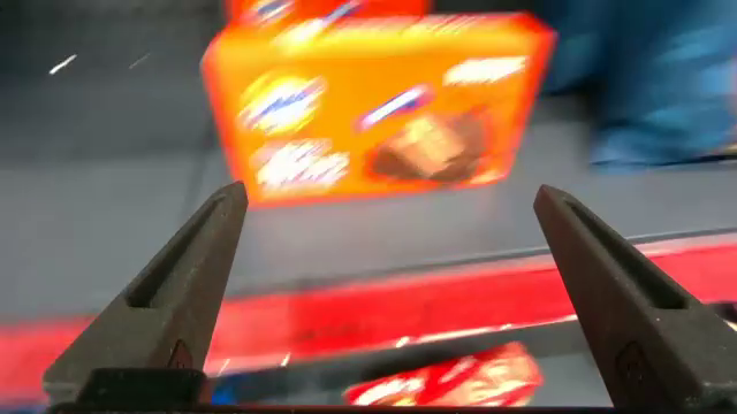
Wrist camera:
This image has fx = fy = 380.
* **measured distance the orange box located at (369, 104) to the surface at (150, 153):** 19 cm
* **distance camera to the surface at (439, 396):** 50 cm
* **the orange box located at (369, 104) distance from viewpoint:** 23 cm
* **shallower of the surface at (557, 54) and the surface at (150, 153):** The surface at (150, 153)
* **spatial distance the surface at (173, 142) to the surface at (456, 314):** 26 cm
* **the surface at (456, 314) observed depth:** 24 cm
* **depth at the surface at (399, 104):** 24 cm
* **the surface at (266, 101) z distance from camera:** 22 cm
